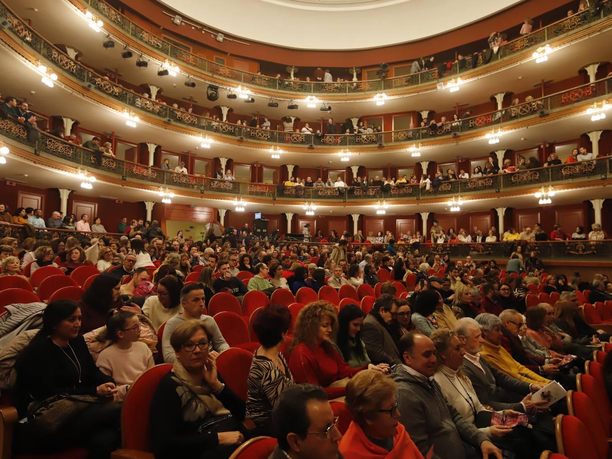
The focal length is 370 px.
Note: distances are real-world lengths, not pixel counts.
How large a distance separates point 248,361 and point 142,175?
14.3 meters

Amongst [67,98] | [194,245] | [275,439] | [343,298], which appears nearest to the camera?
[275,439]

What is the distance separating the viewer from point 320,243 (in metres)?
17.2

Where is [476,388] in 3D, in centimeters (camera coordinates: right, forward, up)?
(119, 256, -111)

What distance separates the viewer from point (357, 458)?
4.76ft

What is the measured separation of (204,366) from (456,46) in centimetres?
2004

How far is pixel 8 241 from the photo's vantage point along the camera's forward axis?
532 cm

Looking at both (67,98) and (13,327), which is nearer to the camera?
(13,327)

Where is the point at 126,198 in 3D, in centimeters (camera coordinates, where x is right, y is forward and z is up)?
(-781, 1593, 134)

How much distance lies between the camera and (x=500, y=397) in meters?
2.79

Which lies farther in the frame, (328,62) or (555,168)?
(328,62)

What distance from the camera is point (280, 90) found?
61.6 feet

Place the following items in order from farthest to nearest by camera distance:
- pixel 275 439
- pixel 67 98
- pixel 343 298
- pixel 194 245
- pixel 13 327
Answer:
pixel 67 98
pixel 194 245
pixel 343 298
pixel 13 327
pixel 275 439

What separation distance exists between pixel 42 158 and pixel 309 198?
11.2 metres

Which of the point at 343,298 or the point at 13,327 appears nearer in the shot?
the point at 13,327

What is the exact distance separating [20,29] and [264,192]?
10.9m

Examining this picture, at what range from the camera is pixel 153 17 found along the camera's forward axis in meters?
16.1

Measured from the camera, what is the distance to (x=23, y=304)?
7.76 ft

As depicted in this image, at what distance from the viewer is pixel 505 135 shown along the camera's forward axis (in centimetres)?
1504

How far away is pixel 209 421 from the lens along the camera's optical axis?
1.84 m

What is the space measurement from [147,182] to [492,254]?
14102 mm

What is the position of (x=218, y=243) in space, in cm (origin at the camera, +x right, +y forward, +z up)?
(-294, 1220, -47)

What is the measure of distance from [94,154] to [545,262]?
16118 mm
